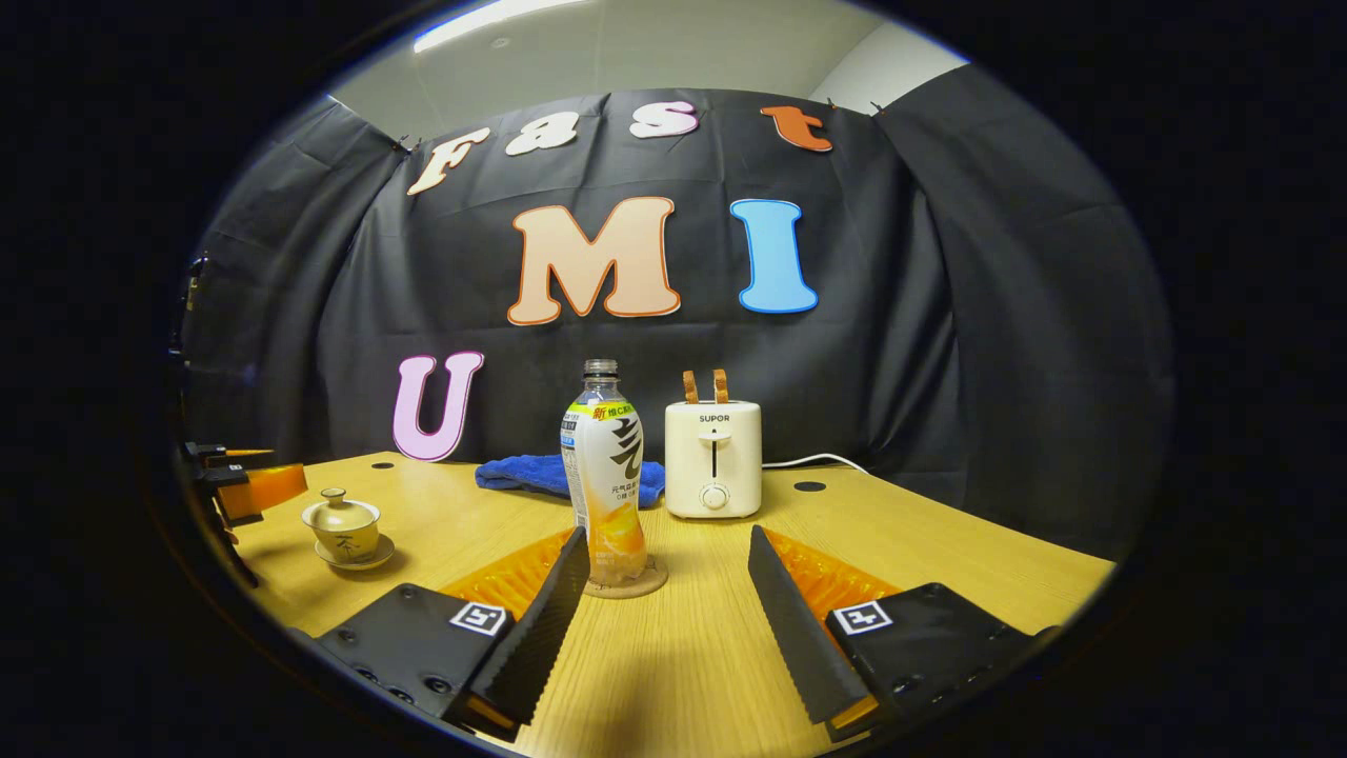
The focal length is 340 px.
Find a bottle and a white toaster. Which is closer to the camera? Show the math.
Bottle: pixel (601, 422), depth ~ 22.3 cm
White toaster: pixel (712, 430), depth ~ 38.7 cm
Depths: 22.3 < 38.7
Closer: bottle
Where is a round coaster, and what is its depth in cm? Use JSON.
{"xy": [647, 582], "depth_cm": 24.0}
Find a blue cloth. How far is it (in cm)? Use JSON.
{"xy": [526, 472], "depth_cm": 45.9}
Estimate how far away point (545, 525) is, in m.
0.360
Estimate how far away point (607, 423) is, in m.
0.224
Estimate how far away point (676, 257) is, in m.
0.629
